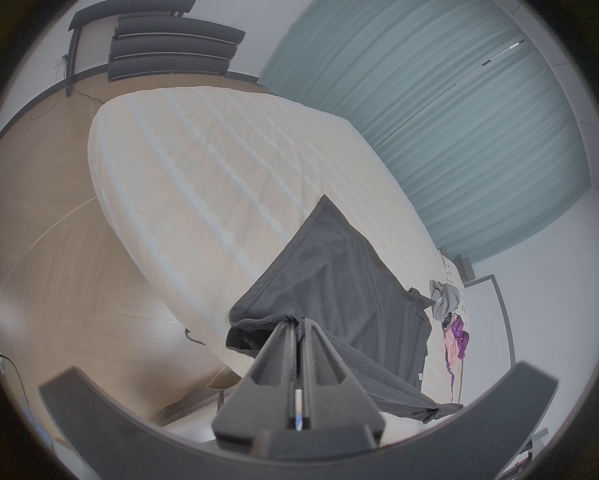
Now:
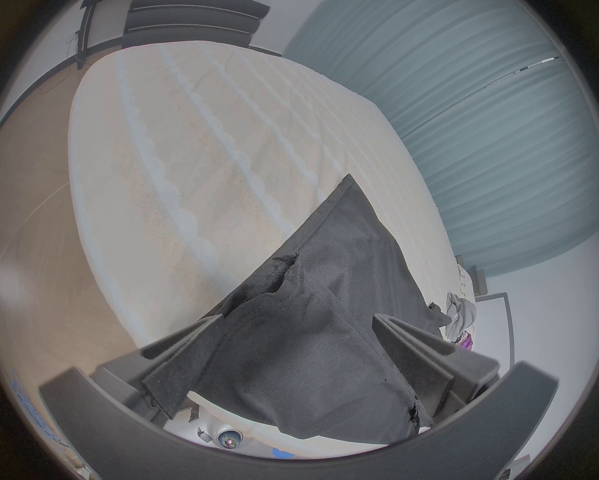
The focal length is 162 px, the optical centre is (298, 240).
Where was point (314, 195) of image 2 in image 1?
[301, 213]
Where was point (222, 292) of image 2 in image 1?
[253, 277]
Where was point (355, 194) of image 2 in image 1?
[330, 209]
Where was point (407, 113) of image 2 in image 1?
[378, 123]
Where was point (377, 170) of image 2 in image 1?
[349, 185]
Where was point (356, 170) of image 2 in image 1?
[330, 189]
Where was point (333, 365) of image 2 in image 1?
[327, 324]
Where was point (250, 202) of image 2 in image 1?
[262, 222]
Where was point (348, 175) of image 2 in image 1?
[324, 196]
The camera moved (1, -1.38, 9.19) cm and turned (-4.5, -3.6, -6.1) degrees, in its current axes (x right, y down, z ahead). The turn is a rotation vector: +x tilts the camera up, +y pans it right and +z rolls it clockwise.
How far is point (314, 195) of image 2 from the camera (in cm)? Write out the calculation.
Same point in image 1: (301, 213)
Lens distortion: small
Without the rotation = (301, 213) rotated by (4.5, 3.6, 6.1) degrees = (315, 201)
Disparity in y = 201 - 195 = 6 px, too small to triangulate
Estimated depth: about 19.7 cm
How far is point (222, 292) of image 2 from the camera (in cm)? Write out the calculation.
Same point in image 1: (253, 277)
Lens distortion: too large to triangulate
Estimated depth: about 11.4 cm
